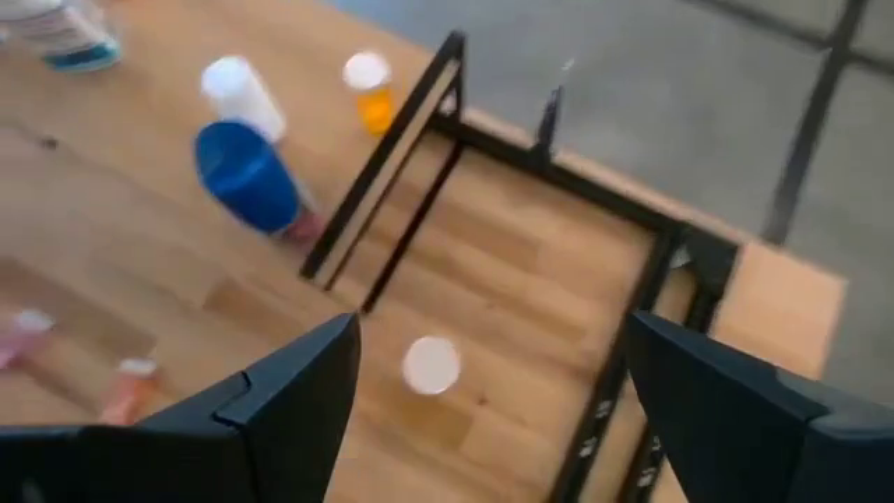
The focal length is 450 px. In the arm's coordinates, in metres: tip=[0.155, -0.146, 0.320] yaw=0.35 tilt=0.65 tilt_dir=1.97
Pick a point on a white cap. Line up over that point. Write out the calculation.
White cap: at (433, 356)
Spot straight below the gripper: (480, 374)
Offset right in the image ≈ -0.039 m
Offset up in the image ≈ 0.012 m
Image right, in the arm's axes = (cos(yaw), sin(yaw)) = (cos(0.35), sin(0.35)) = (0.939, 0.343)
Image up, in the arm's axes = (-sin(yaw), cos(yaw)) = (-0.343, 0.939)
Move = offset right · image right + offset up · image up = -0.039 · (0.939, 0.343) + 0.012 · (-0.343, 0.939) = (-0.041, -0.002) m
New position = tip + move = (0.155, -0.146) + (-0.041, -0.002) = (0.114, -0.148) m
Length of the move = √((-0.041)² + (-0.002)²) = 0.041 m
Already lined up (within 0.02 m)? 0.041 ≥ 0.02, so no
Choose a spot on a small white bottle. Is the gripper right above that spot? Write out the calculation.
Small white bottle: at (60, 27)
Spot straight below the gripper: (480, 374)
Offset right in the image ≈ -0.290 m
Offset up in the image ≈ 0.223 m
Image right, in the arm's axes = (cos(yaw), sin(yaw)) = (cos(0.35), sin(0.35)) = (0.939, 0.343)
Image up, in the arm's axes = (-sin(yaw), cos(yaw)) = (-0.343, 0.939)
Move = offset right · image right + offset up · image up = -0.290 · (0.939, 0.343) + 0.223 · (-0.343, 0.939) = (-0.349, 0.110) m
New position = tip + move = (0.155, -0.146) + (-0.349, 0.110) = (-0.194, -0.036) m
Length of the move = √((-0.349)² + 0.110²) = 0.366 m
Lined up (within 0.02 m)? 0.366 ≥ 0.02, so no
